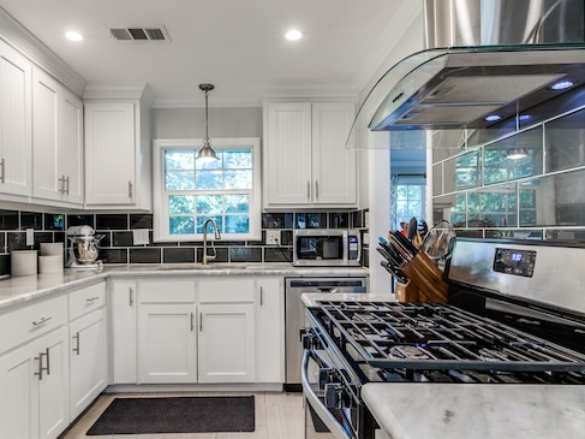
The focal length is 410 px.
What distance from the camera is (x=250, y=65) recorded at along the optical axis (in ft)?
9.54

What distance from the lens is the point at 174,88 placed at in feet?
11.1

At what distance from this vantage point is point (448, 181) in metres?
1.77

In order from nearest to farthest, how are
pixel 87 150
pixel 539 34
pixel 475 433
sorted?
pixel 475 433 < pixel 539 34 < pixel 87 150

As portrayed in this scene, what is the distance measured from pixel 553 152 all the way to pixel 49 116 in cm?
287

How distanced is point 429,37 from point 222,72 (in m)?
2.04

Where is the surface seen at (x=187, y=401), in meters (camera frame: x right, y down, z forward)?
(-0.74, 1.29, 2.92)

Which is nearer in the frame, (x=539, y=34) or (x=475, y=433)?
(x=475, y=433)

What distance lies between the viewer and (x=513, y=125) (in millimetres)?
1330

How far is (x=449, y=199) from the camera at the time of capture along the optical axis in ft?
5.77

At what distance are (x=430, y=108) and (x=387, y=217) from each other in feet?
5.96

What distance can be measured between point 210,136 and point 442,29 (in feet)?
8.99

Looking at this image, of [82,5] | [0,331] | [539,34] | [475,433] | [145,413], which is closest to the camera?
[475,433]

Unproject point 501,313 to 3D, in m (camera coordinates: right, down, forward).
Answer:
(0.60, 0.27, 1.20)

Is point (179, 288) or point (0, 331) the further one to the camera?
point (179, 288)

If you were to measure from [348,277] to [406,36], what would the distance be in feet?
5.41

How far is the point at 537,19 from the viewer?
1.09 metres

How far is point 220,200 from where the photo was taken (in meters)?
3.76

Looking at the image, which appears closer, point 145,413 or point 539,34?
point 539,34

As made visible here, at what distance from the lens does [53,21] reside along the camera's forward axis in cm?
225

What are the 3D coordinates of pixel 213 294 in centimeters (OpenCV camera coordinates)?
(-59, 55, 305)

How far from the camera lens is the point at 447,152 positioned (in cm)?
177

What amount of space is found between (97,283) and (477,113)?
259cm
